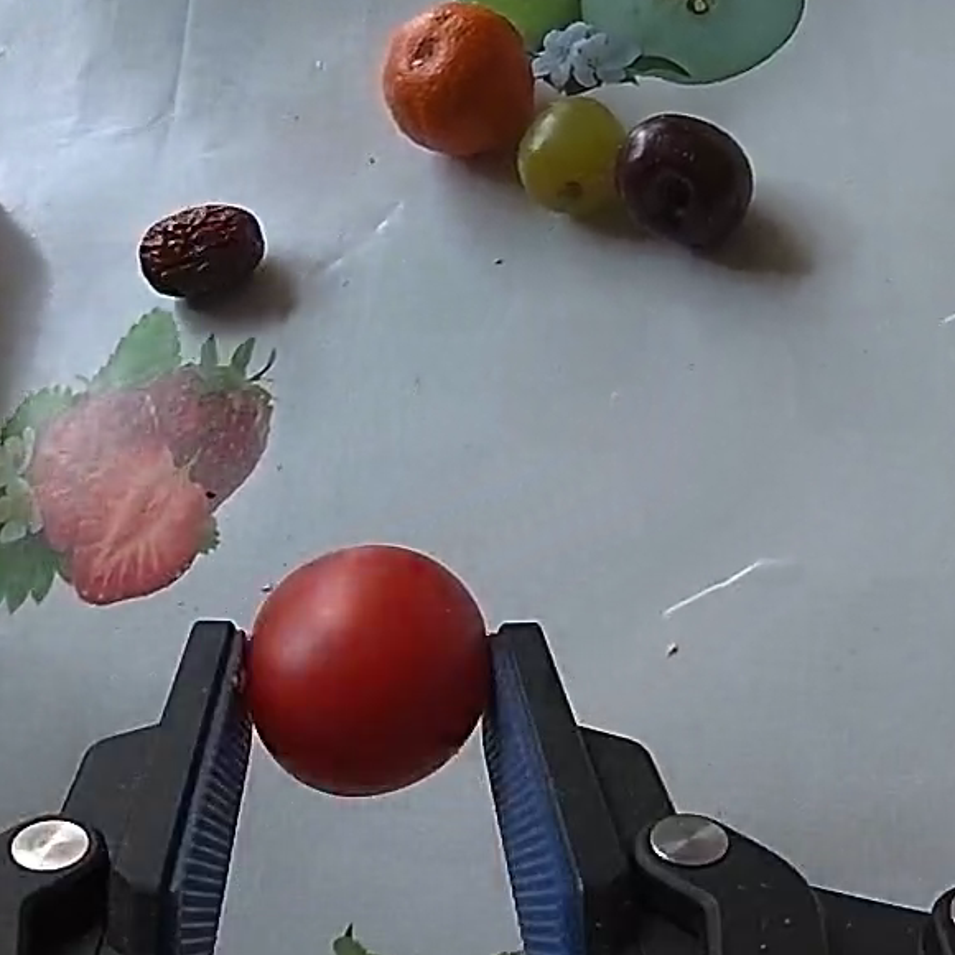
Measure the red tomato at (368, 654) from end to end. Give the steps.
True size ≈ 3.0 cm
Edges: (368, 544), (368, 797)
Size in the image = 797 - 544 = 253 px
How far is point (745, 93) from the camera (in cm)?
21.6
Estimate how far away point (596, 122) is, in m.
0.206
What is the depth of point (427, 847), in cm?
15.7
